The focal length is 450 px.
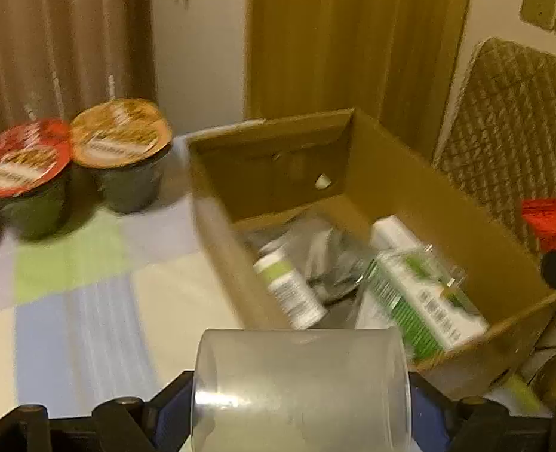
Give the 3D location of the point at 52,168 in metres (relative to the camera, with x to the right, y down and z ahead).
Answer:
(-0.268, -0.073, 0.481)

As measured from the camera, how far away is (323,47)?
2.428 ft

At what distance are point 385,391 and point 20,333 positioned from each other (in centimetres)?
41.1

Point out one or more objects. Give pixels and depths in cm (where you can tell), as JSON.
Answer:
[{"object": "small bottle", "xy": [290, 287], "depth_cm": 31.2}, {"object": "cardboard box", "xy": [460, 212], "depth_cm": 38.8}, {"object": "green-white carton", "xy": [420, 293], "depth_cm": 32.8}, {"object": "checked tablecloth", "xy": [11, 321], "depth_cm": 41.0}, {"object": "clear plastic cup", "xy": [299, 399]}]

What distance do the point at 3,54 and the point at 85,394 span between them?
126.9 cm

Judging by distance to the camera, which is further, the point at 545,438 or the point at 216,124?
the point at 216,124

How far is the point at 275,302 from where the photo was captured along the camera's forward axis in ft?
0.947

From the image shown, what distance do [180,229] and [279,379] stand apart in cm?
42.0

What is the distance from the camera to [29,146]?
0.521m

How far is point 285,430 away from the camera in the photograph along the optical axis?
127 mm

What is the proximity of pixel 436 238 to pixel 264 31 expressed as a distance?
446 mm

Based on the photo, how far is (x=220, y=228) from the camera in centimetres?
38.0

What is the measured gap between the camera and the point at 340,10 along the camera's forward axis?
707mm

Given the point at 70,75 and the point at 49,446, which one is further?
the point at 70,75

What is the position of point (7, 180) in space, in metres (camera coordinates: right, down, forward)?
(-0.323, -0.062, 0.462)

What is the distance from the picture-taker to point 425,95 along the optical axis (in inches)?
36.18

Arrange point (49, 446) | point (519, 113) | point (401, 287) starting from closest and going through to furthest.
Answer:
point (49, 446), point (401, 287), point (519, 113)

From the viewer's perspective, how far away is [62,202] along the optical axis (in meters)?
0.512
